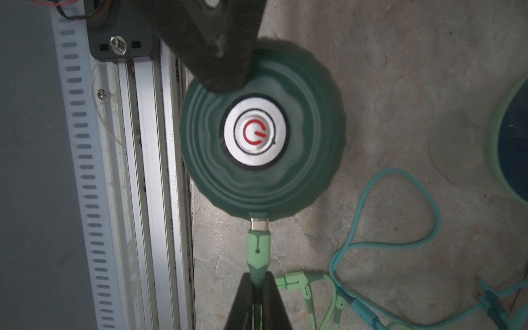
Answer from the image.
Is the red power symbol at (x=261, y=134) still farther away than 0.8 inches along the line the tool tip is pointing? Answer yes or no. No.
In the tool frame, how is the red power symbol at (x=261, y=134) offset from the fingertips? Right 0.1 inches / up 2.7 inches / forward 0.4 inches.
